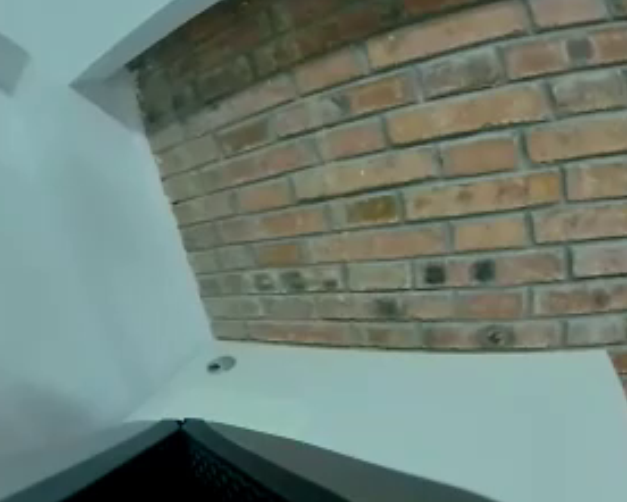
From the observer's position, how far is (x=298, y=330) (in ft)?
2.360

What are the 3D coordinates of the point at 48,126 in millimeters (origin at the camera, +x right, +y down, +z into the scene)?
(-479, -251, 492)

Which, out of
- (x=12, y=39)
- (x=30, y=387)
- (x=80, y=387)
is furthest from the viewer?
(x=80, y=387)

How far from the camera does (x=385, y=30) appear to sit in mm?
482

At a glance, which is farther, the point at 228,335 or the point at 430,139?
the point at 228,335

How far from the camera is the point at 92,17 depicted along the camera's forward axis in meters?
0.431

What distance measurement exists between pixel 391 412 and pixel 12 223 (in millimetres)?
786

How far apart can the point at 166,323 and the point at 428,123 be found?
25.13 inches

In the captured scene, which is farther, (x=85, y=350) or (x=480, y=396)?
(x=85, y=350)

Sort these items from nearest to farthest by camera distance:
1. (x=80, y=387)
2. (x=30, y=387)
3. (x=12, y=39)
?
(x=12, y=39) < (x=30, y=387) < (x=80, y=387)

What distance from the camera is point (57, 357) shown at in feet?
1.899

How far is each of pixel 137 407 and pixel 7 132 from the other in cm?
67.8

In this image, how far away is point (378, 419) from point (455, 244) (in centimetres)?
29.2

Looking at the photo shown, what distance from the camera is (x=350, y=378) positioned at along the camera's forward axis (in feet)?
2.012

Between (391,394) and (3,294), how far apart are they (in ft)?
2.452

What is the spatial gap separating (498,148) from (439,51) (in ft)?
0.519

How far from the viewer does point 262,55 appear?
545 mm

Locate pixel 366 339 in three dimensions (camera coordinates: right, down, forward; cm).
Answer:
(10.6, 16.7, 67.2)

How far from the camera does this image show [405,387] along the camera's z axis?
0.566 m

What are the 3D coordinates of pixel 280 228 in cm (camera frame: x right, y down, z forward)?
(-6.0, -4.3, 65.2)

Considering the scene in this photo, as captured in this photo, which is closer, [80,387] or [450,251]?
[450,251]

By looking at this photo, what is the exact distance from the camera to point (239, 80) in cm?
57.2

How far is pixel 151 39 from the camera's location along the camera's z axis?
505 mm
